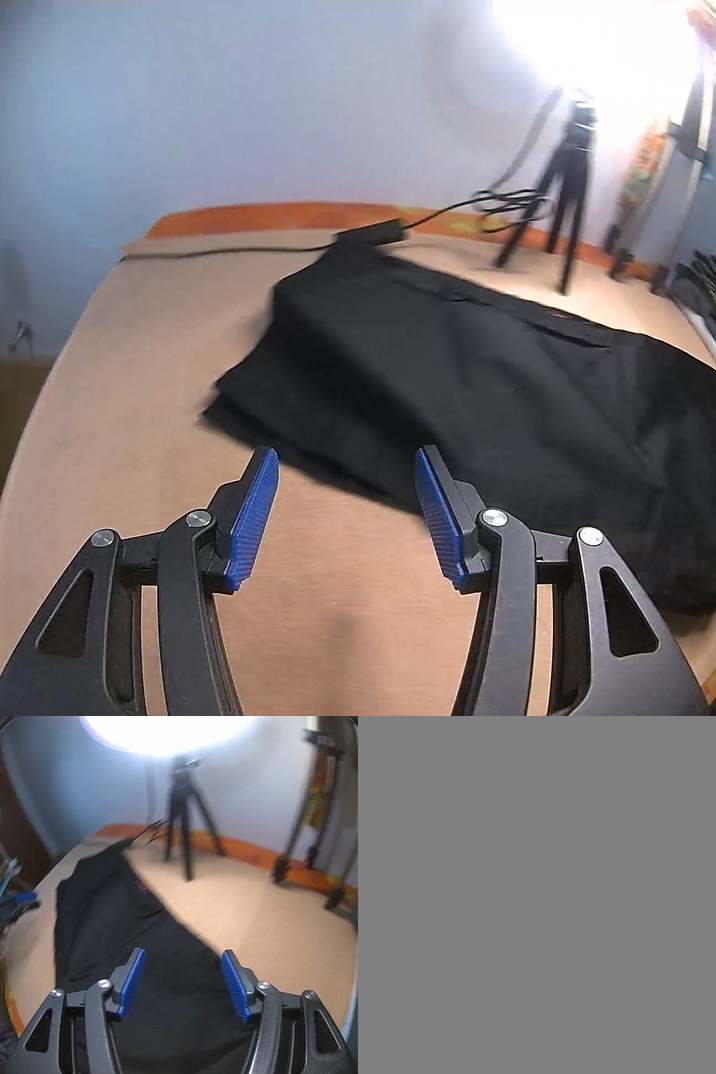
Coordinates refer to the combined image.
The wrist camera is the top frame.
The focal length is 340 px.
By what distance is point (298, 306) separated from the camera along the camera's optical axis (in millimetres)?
241

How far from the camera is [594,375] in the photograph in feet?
0.744

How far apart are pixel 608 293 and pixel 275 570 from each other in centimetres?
45.1

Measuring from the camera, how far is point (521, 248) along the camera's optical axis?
362 millimetres

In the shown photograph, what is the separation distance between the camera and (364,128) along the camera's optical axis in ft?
1.099

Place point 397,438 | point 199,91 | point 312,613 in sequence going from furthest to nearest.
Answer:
1. point 199,91
2. point 397,438
3. point 312,613

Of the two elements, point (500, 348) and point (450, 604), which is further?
point (500, 348)

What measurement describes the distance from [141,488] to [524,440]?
0.688 ft

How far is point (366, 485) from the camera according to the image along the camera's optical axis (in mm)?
157

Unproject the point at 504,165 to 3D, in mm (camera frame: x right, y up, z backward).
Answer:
(190, 249, -355)

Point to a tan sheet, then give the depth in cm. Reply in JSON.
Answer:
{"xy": [132, 413], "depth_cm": 16.9}

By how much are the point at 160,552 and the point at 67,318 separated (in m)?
0.726

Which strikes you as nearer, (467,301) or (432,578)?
(432,578)

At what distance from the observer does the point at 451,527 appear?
0.074 m

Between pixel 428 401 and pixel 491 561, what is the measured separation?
0.124 metres

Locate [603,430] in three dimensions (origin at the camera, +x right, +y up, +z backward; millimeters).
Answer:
(168, -48, -183)

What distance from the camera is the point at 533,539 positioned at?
65 mm

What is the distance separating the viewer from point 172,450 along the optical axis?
0.156 metres
